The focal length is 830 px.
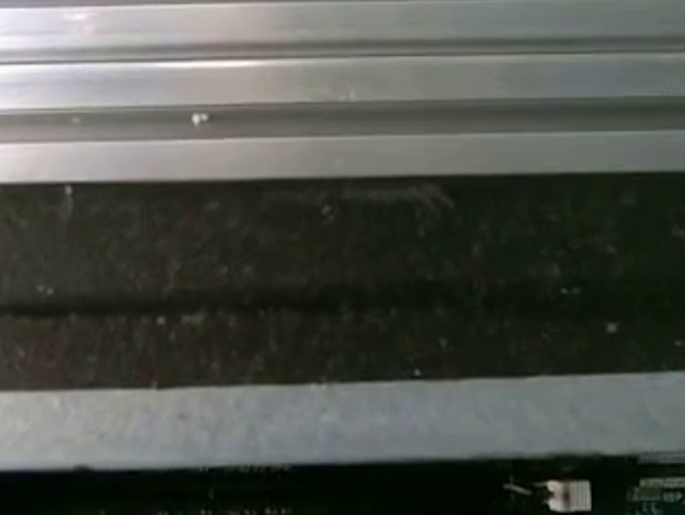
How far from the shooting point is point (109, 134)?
22.8 centimetres

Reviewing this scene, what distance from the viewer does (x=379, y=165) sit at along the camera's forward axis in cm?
23.8

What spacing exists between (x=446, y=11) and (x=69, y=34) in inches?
4.32

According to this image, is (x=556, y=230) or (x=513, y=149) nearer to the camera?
(x=556, y=230)

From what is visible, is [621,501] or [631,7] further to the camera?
[631,7]

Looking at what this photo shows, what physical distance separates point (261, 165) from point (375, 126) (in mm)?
35

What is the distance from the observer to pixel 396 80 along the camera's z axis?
0.241 meters

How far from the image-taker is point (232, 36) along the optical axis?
235mm

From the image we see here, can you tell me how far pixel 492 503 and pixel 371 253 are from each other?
162 millimetres

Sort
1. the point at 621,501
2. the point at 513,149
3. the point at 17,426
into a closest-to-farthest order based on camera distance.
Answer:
1. the point at 17,426
2. the point at 621,501
3. the point at 513,149

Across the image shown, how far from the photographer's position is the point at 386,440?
0.055 meters

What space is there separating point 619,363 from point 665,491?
17.3 centimetres

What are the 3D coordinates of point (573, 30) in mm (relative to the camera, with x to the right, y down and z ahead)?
(66, -66, 249)

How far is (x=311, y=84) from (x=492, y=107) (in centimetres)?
5.3

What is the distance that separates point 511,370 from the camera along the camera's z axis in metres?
0.056

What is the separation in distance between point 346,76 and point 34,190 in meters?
0.195

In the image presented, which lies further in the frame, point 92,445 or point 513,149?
point 513,149

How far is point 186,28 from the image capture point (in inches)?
9.20

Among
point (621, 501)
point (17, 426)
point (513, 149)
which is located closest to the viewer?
point (17, 426)

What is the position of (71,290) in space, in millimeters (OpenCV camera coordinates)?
(-17, 2, 51)

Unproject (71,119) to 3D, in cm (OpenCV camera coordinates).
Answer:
(-7.7, -3.9, 22.7)

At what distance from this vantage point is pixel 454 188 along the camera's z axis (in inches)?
2.17

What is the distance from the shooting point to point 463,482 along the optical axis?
0.200 metres
